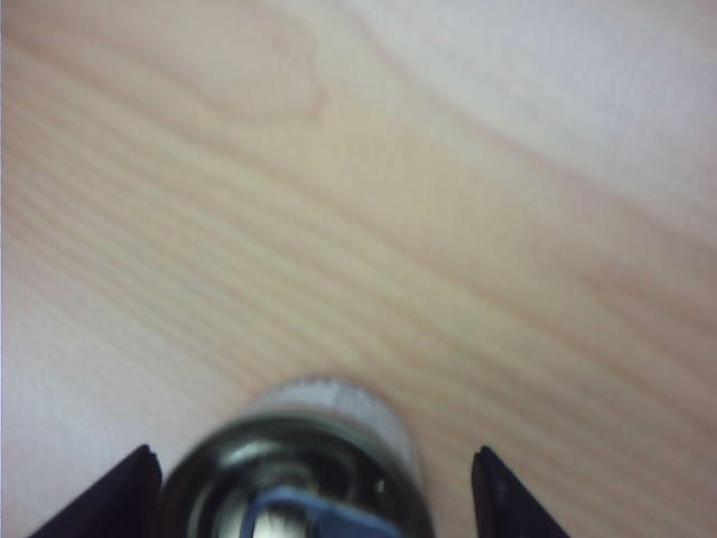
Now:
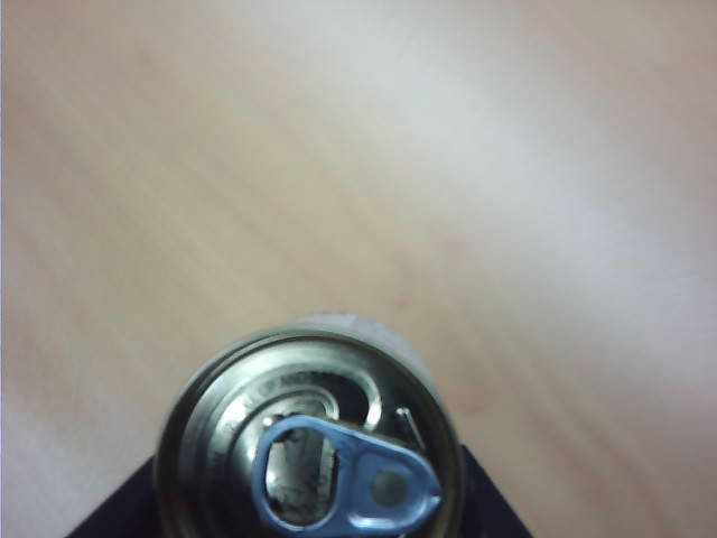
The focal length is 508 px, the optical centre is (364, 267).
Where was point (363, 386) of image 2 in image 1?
moved
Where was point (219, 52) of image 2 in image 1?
out of view
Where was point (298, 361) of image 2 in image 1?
moved
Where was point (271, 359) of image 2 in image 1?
moved
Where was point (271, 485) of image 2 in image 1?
out of view
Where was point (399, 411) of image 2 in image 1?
moved
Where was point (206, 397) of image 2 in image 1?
moved
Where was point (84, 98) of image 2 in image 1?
out of view
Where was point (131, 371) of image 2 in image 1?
out of view
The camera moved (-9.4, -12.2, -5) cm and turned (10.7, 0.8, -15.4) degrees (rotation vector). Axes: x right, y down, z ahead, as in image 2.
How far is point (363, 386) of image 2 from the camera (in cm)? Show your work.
Match in image 1: it moved, so can't triangulate
Estimated depth: about 9.6 cm
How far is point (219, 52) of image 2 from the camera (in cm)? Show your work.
Match in image 1: out of view, so can't triangulate
Estimated depth: about 24.4 cm
